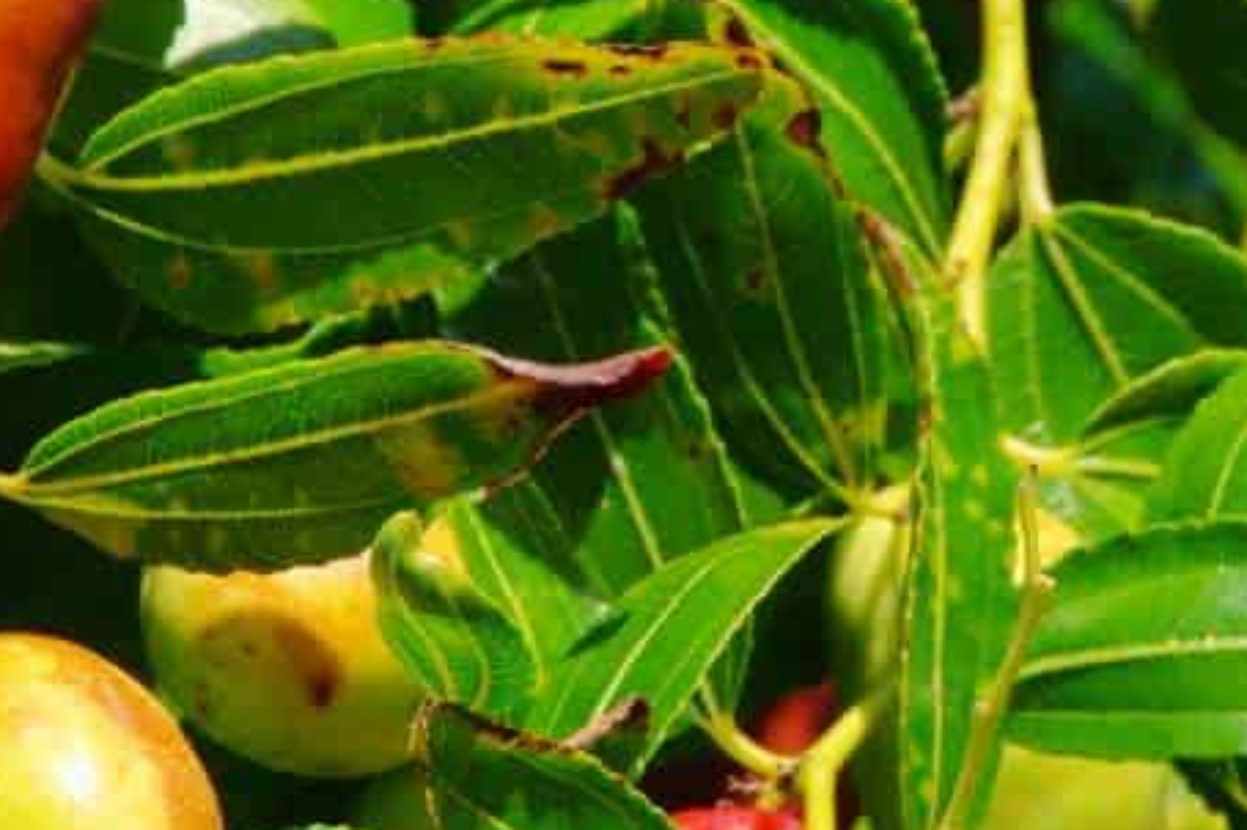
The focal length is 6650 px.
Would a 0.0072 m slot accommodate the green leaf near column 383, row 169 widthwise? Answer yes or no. No.
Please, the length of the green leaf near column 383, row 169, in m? About 0.049 m.
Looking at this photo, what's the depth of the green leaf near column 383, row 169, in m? About 0.466 m.
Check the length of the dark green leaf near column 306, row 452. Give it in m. About 0.046 m.
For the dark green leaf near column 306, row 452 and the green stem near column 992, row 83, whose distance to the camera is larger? The green stem.
